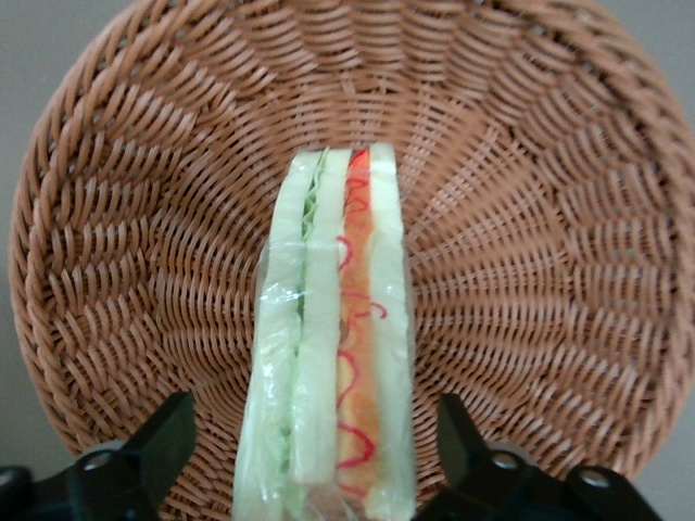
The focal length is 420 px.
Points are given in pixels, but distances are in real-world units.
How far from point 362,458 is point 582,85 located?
0.154 m

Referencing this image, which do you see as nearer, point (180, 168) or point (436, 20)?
point (436, 20)

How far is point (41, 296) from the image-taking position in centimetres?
18.0

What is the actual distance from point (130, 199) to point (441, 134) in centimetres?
15.1

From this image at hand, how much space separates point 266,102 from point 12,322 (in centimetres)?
20.0

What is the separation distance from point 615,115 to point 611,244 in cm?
5.9

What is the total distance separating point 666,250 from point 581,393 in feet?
0.263

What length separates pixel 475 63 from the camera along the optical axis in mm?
175

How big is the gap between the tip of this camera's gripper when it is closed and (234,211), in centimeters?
10.2

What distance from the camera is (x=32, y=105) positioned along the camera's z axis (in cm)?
21.7

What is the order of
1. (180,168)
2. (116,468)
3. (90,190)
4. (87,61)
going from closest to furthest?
(116,468)
(87,61)
(90,190)
(180,168)

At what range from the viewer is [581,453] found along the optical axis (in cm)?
20.1

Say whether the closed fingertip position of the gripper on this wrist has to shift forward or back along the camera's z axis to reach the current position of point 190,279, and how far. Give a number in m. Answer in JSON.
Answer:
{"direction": "forward", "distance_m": 0.054}

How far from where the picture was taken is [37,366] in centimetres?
18.6

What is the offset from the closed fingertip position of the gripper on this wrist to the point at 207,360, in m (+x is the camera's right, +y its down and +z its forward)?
(-0.065, -0.001, 0.065)

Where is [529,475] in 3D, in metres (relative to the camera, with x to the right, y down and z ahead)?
(0.043, 0.050, 0.101)

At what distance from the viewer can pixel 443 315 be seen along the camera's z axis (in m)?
0.220

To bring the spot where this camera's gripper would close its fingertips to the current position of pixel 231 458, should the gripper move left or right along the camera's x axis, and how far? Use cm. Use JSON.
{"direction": "left", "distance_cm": 5.4}

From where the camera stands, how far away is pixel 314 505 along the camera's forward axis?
10.8 cm

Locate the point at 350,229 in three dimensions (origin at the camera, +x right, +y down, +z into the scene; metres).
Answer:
(0.000, -0.014, 0.157)

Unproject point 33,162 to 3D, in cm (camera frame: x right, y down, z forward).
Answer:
(-12.4, -4.1, 16.4)

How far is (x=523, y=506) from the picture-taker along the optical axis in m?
0.096

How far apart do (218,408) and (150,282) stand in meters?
0.078

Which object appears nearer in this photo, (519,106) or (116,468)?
(116,468)

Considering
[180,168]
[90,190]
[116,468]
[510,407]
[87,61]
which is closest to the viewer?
[116,468]

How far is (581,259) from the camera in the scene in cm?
20.6
